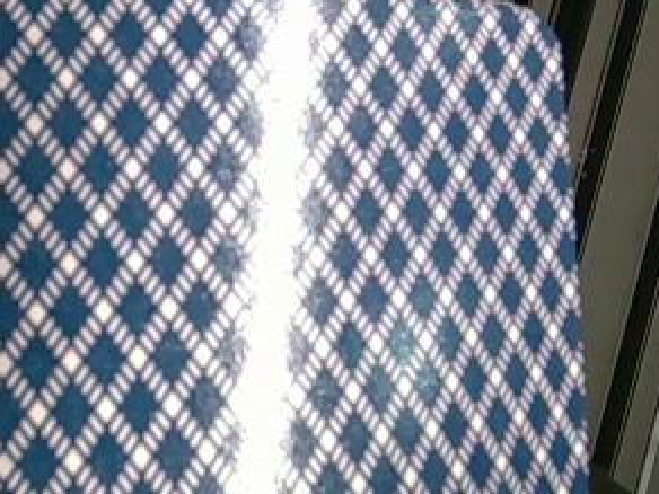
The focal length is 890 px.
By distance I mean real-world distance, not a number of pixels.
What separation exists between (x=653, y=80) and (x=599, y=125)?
1.01 inches

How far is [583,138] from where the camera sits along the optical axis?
12.50 inches

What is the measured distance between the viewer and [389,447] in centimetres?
6.3

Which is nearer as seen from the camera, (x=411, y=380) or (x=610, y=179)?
(x=411, y=380)

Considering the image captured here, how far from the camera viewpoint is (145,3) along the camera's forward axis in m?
0.059

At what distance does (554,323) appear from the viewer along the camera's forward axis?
0.243ft

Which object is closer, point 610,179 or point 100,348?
point 100,348

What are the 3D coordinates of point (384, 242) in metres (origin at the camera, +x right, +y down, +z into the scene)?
(0.004, 0.000, 0.064)

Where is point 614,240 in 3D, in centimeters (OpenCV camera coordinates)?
(9.7, -0.3, 31.7)

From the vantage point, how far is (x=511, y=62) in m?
0.074

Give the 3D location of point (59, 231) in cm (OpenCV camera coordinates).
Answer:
(-1.7, -0.1, 5.6)

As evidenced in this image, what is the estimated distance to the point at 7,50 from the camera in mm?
57

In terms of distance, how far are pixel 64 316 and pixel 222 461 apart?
1.4 centimetres

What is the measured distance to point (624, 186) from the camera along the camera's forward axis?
31.9cm

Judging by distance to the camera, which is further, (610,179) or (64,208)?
(610,179)

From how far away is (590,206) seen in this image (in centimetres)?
31.7

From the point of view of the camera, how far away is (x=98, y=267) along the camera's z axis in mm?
56

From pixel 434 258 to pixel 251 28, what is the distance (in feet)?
0.070

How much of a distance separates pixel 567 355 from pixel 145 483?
3.6 cm

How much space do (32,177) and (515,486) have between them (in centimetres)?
4.2
